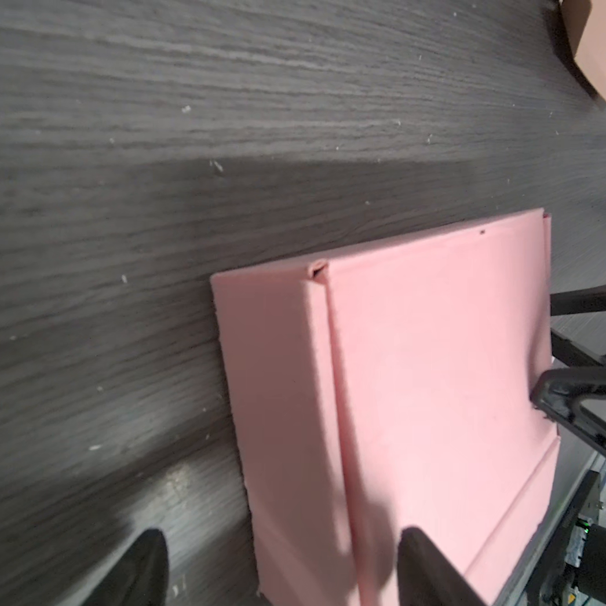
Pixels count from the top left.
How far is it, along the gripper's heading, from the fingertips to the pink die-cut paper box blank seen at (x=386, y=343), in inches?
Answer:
1.0
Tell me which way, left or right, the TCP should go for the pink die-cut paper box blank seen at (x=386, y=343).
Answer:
right
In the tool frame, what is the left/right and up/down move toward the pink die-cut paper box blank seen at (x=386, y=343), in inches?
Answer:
right 1.1, up 1.6
